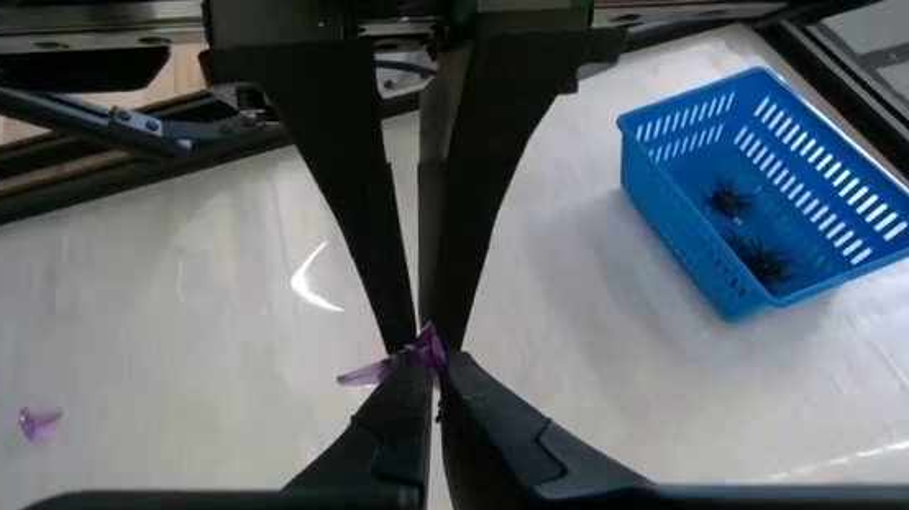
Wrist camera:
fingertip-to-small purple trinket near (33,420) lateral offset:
246 millimeters to the left
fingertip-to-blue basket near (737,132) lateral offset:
234 millimeters to the right
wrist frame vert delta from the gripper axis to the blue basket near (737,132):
31 millimeters up
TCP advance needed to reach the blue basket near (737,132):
300 millimeters
